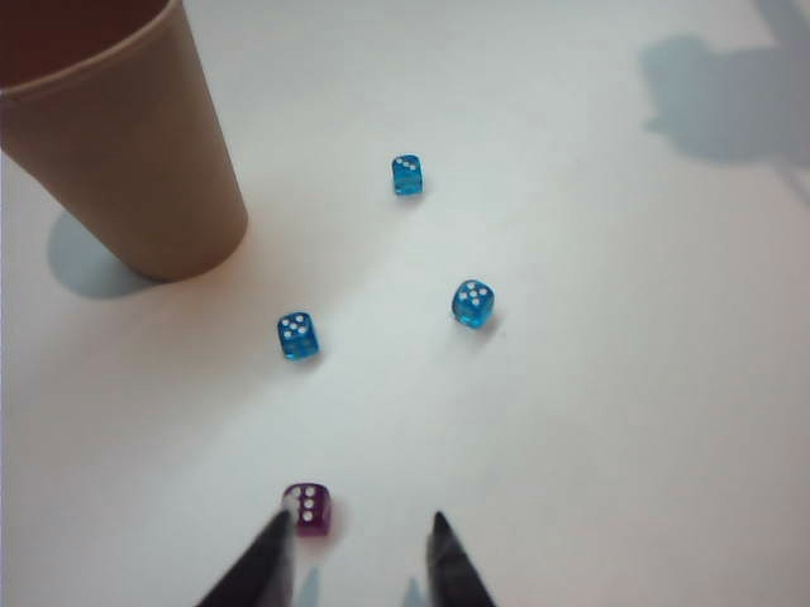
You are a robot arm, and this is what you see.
If the picture were flipped upside down, would the cup be below the blue dice at (473, 300)? -> Yes
To tow the cup farther from the tiny purple die at (308, 500), which way should the robot drag it, left or right? -> Left
After a quarter turn clockwise, is the cup above or below the blue dice at (473, 300)? -> Above
Two claims: the blue dice at (473, 300) is to the left of the tiny purple die at (308, 500), or the blue dice at (473, 300) is to the right of the tiny purple die at (308, 500), from the camera's view. Which direction appears in the false claim: left or right? -> Left
